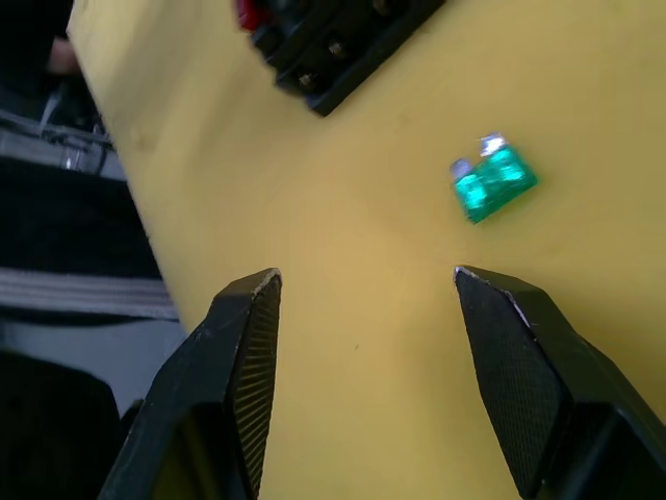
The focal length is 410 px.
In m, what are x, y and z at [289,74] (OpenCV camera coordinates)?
(-0.017, -0.064, 0.147)

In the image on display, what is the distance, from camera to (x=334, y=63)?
0.147 meters

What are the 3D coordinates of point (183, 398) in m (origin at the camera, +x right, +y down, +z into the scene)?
(-0.022, 0.022, 0.059)

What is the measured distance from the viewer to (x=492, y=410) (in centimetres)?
8.0

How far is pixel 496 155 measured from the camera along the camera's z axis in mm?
104

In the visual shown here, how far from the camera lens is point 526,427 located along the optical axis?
6.9cm

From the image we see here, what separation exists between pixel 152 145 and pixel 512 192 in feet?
0.818

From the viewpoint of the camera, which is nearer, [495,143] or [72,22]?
[495,143]

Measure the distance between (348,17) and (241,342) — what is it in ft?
0.386

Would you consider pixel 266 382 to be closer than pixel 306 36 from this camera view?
Yes

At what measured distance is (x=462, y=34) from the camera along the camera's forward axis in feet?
0.413

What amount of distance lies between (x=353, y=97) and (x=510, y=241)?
0.085m

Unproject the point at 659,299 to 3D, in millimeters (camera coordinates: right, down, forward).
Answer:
(66, 10, 80)

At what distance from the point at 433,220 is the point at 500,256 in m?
0.023

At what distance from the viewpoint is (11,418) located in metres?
0.193

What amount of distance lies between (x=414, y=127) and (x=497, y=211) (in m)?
0.043

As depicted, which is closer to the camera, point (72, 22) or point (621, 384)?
point (621, 384)

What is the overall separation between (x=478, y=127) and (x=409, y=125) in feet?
0.082

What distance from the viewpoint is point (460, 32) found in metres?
0.127

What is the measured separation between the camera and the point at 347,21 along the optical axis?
136mm

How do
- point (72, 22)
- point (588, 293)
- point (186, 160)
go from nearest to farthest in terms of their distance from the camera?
point (588, 293)
point (186, 160)
point (72, 22)

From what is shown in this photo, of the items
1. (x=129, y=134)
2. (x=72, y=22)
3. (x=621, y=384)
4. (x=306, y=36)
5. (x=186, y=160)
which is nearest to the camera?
(x=621, y=384)

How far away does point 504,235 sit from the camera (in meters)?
0.105
